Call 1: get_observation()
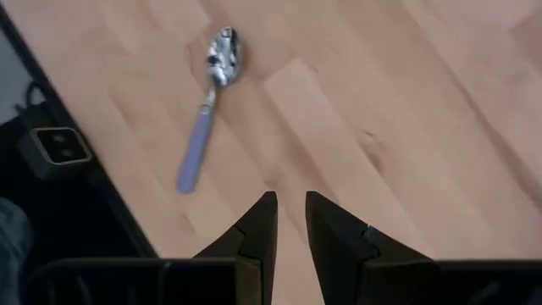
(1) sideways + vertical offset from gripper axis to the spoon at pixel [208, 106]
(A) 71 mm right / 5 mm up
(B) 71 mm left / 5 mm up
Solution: (B) 71 mm left / 5 mm up
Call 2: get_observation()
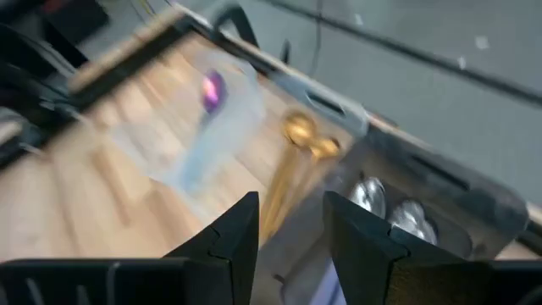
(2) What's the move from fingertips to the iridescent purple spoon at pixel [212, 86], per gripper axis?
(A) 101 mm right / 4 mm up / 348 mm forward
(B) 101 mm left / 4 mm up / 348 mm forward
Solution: (B) 101 mm left / 4 mm up / 348 mm forward
